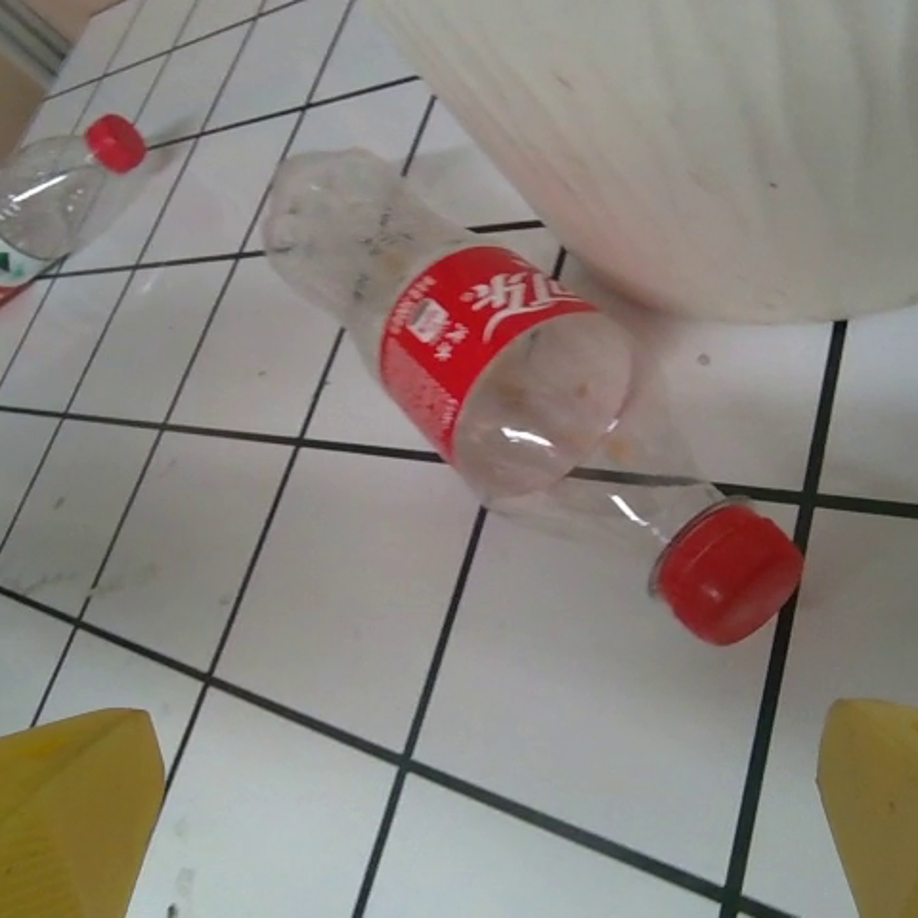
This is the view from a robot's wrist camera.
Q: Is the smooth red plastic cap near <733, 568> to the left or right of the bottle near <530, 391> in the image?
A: right
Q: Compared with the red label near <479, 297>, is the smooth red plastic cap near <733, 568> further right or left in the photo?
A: right
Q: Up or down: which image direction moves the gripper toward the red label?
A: up
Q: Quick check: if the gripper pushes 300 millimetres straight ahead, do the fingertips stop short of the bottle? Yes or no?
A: no
